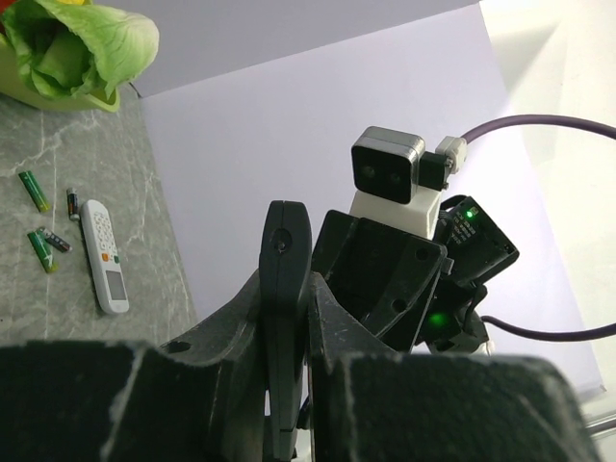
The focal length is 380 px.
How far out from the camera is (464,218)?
284mm

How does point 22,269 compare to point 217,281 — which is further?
point 217,281

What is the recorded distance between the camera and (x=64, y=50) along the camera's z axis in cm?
31.4

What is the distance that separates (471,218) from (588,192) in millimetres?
868

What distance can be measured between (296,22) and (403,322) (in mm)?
796

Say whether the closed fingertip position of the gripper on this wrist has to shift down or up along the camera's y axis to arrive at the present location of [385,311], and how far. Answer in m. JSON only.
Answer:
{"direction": "down", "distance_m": 0.026}

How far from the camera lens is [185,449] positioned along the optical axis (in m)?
0.05

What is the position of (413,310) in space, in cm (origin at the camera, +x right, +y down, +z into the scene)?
(6.3, 4.6, 22.3)

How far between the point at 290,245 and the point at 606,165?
1.14m

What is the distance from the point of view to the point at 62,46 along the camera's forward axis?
0.31m

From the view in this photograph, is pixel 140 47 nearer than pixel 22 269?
No

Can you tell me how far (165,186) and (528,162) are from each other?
86.6cm

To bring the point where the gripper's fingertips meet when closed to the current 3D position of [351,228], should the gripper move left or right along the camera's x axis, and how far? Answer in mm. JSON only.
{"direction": "right", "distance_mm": 35}

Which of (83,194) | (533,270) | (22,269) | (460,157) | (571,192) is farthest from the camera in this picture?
(571,192)

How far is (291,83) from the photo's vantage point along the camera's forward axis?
3.010 ft

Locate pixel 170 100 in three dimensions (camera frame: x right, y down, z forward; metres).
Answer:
(-0.331, -0.323, 0.912)

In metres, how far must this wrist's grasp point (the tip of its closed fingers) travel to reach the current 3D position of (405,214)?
0.12

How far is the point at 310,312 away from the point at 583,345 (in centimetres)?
106.9

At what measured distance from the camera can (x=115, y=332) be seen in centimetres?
45.9

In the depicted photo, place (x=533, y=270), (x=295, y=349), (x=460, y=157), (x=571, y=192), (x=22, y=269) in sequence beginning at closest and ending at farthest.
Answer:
(x=295, y=349) < (x=460, y=157) < (x=22, y=269) < (x=533, y=270) < (x=571, y=192)

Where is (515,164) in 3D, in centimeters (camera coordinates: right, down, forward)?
(50.1, -16.6, 89.7)

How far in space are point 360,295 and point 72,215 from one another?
371 millimetres

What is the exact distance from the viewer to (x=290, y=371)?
0.11 meters

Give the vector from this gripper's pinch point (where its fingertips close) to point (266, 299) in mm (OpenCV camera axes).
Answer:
(-5, 0, -50)

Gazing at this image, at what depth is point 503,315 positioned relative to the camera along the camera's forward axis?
2.785 ft

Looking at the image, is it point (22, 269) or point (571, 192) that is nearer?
point (22, 269)

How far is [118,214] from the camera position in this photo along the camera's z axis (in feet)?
1.89
